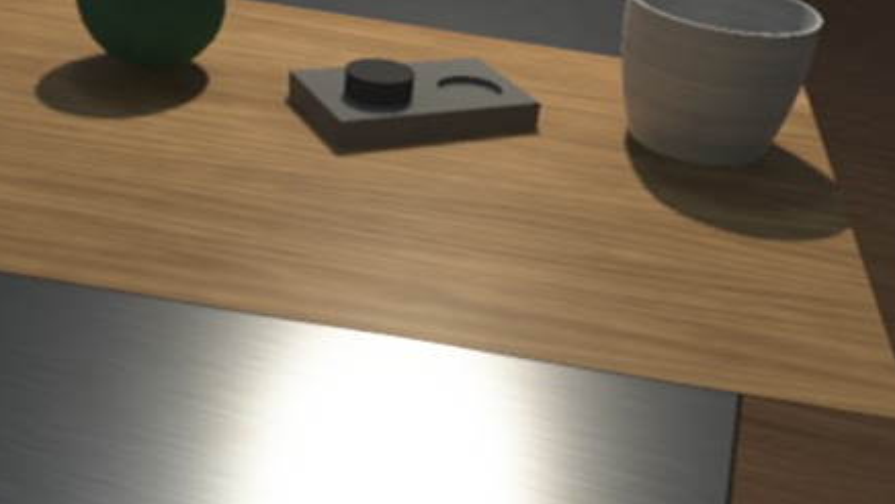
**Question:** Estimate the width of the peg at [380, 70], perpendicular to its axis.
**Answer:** 3.1 cm

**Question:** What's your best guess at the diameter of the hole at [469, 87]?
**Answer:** 3.1 cm

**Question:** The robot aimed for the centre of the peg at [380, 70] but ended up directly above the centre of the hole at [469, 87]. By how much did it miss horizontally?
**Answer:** 4.6 cm

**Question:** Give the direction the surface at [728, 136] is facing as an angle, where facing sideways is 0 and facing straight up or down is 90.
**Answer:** 15°

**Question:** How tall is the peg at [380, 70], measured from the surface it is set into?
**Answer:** 1.1 cm

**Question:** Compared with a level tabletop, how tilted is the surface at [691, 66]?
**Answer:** 86°

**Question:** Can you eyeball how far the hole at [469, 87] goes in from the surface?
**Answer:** 0.4 cm

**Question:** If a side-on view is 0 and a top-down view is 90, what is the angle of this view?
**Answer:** 28°

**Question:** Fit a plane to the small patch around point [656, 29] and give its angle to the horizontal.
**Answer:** 89°

